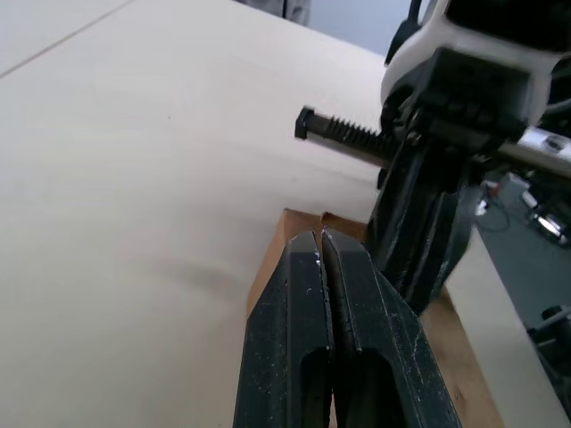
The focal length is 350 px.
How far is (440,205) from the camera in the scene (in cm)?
11.3

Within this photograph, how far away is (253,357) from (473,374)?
0.080 meters

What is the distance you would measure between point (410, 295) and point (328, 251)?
0.127 ft

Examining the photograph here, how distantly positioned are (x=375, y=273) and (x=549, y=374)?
21.4 cm

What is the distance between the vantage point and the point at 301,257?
75mm

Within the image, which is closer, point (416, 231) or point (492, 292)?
point (416, 231)

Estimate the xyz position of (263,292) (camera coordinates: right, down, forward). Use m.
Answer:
(-0.004, 0.016, 0.069)

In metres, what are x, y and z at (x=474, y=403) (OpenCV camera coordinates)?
(0.053, 0.053, 0.097)

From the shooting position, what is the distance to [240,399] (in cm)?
5.3

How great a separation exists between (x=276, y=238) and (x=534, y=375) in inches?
6.87

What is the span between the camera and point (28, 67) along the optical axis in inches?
11.11

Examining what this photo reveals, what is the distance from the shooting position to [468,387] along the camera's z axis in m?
0.101

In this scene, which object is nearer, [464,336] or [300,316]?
[300,316]

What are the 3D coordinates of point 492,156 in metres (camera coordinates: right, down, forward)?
(0.073, -0.020, 0.124)

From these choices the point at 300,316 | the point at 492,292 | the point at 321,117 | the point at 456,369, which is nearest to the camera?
the point at 300,316

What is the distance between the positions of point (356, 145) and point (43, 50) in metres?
0.316

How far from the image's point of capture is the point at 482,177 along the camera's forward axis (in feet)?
0.408

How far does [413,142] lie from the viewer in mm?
125

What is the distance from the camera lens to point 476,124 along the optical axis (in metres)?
0.112

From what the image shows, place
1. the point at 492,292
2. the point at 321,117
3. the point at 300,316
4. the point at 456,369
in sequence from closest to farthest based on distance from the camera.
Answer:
the point at 300,316, the point at 456,369, the point at 321,117, the point at 492,292

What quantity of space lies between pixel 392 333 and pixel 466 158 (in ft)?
0.286

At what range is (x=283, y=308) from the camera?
6.4 centimetres
